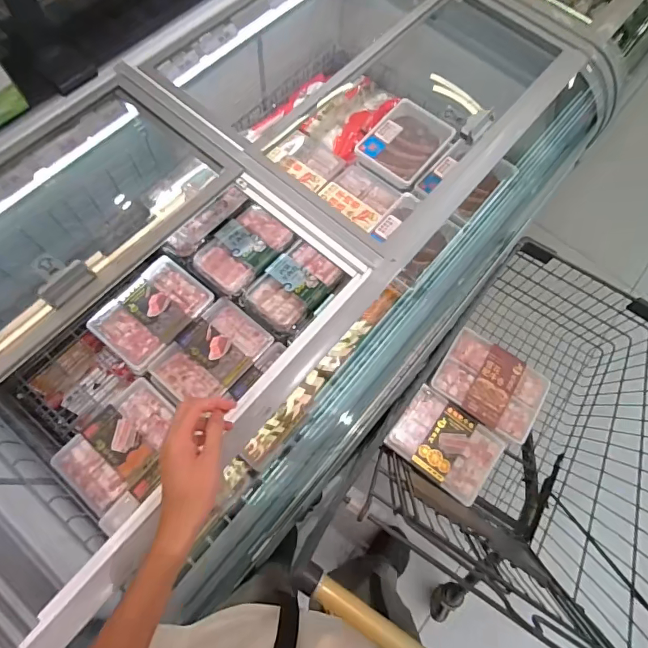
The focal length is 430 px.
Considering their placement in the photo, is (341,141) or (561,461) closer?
(561,461)

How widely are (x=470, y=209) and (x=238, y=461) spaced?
75.4 centimetres

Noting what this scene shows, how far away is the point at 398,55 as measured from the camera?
1.185m

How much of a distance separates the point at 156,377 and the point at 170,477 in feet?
1.789

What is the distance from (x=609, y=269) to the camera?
1967 millimetres

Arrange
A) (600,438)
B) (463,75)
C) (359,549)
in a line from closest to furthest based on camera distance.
1. (600,438)
2. (463,75)
3. (359,549)

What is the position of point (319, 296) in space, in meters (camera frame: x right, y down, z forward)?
(-0.011, -0.063, 0.989)

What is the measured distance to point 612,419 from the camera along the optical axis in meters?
0.921

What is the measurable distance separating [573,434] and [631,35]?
1.215 meters

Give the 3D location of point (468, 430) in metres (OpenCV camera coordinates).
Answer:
(0.323, 0.237, 0.965)

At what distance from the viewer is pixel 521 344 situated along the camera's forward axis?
3.673 ft

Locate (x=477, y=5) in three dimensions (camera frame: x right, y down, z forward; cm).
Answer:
(36.2, -75.1, 102.1)

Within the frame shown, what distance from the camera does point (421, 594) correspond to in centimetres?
128.2

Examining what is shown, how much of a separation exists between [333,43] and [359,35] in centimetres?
8.3

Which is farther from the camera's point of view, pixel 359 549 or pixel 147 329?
pixel 359 549

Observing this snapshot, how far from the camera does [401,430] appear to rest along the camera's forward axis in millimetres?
959

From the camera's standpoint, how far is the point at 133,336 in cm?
95.4

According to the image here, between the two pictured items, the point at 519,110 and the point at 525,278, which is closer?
the point at 519,110

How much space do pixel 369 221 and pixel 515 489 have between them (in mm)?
736

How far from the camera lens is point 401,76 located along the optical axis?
121.1 cm

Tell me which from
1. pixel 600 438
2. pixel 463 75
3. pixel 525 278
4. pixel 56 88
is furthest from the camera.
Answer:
pixel 463 75

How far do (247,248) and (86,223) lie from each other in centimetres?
35.5

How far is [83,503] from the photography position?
828 millimetres
